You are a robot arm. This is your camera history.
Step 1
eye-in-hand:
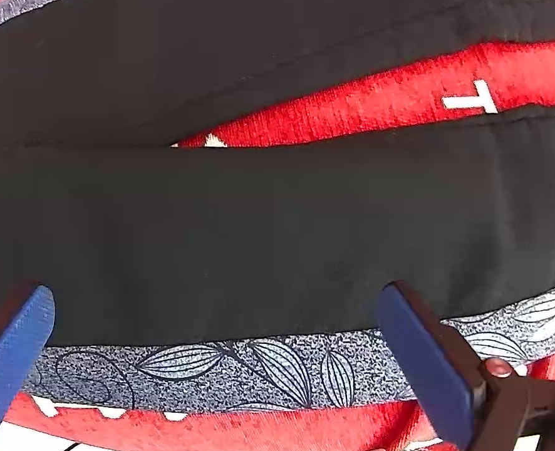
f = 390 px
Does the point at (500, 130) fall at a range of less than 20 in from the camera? Yep
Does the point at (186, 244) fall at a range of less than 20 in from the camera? Yep
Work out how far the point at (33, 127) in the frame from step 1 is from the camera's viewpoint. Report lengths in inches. 9.5
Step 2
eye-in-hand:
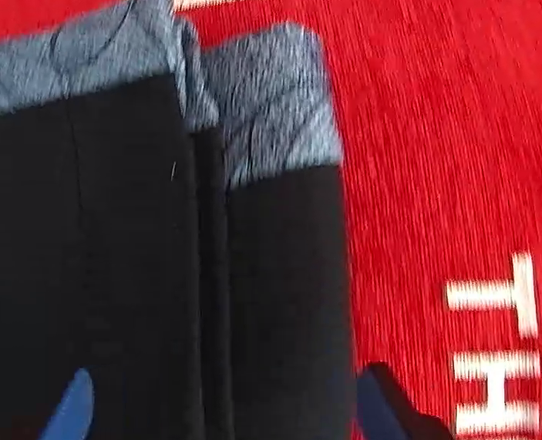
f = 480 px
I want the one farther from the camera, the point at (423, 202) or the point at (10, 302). point at (423, 202)
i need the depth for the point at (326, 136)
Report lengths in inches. 6.3
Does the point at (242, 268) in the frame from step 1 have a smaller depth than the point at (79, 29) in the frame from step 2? Nope
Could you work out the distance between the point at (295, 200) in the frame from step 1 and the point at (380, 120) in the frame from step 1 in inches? 3.1
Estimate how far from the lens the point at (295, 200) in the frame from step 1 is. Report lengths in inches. 8.3
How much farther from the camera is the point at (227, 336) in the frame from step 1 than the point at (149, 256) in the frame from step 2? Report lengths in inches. 2.3
